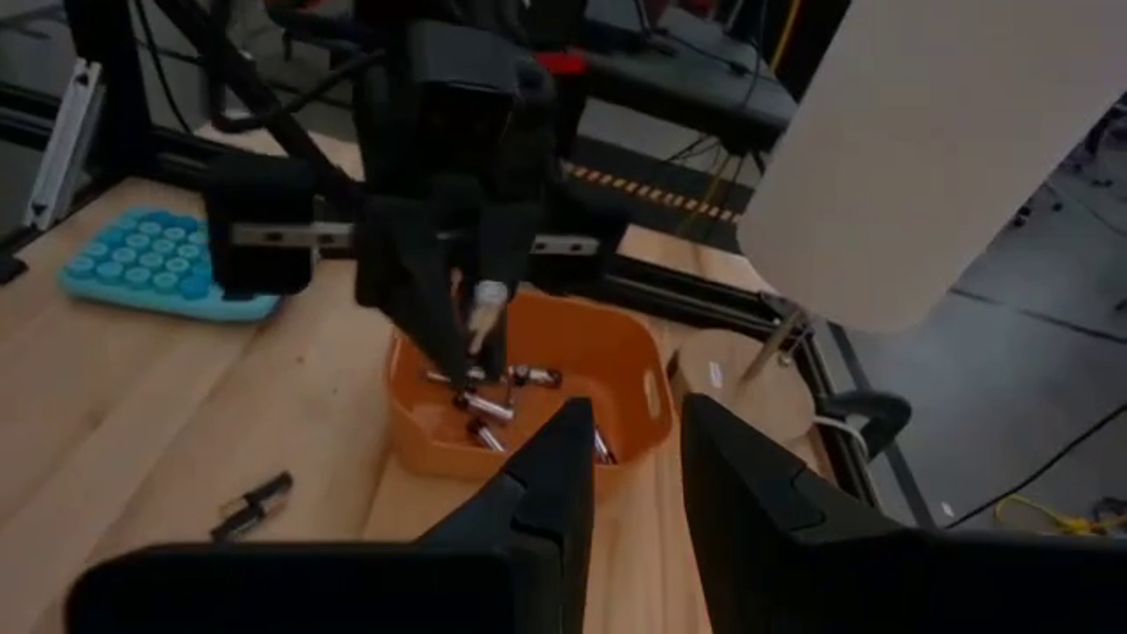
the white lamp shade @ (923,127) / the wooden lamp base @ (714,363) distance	273 mm.
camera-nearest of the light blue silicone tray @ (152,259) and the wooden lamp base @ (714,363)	The light blue silicone tray.
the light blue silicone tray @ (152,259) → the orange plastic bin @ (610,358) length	382 mm.
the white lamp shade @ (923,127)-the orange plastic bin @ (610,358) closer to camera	The white lamp shade.
